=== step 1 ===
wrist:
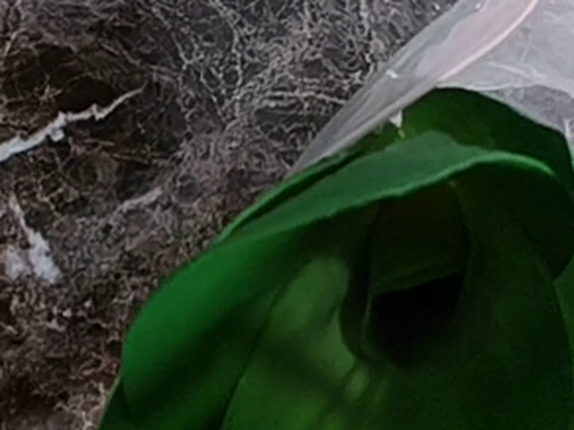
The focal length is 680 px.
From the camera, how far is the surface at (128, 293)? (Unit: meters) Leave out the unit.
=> 0.209
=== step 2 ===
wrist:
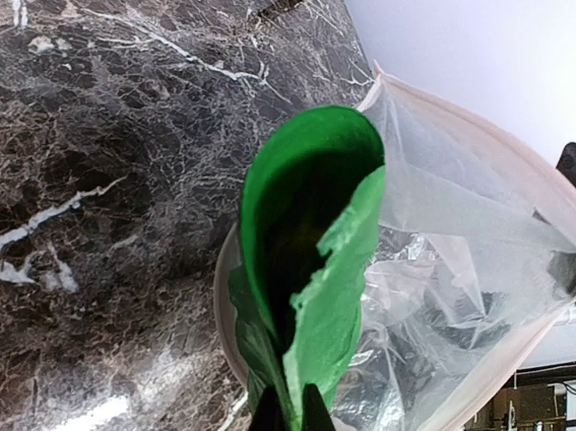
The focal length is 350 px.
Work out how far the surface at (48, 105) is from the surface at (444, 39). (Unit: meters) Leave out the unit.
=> 0.731
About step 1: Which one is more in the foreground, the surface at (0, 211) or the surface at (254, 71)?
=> surface at (0, 211)
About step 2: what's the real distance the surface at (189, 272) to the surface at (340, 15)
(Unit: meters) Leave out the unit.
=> 0.590
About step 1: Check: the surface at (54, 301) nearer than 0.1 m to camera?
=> No.
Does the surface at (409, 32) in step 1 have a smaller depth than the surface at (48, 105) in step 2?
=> No.
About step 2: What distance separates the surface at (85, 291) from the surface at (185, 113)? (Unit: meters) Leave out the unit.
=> 0.142
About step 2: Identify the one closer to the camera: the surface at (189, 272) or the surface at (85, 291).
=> surface at (85, 291)
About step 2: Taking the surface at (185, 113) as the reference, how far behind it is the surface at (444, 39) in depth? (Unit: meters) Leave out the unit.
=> 0.387
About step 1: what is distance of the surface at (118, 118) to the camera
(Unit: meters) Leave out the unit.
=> 0.219
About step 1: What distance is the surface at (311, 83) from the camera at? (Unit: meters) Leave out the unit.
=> 0.283
